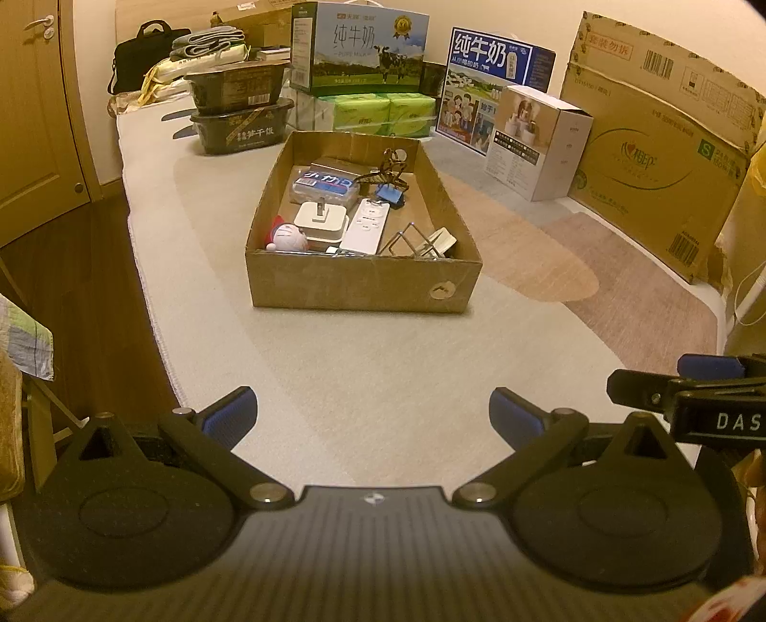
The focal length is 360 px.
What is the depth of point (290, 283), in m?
0.315
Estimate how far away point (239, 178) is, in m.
0.532
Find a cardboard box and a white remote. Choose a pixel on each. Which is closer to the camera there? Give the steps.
Cardboard box: at (541, 132), depth ≈ 50.8 cm
White remote: at (365, 229), depth ≈ 41.1 cm
Comparison: 41.1 < 50.8
Closer: white remote
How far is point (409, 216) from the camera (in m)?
0.482
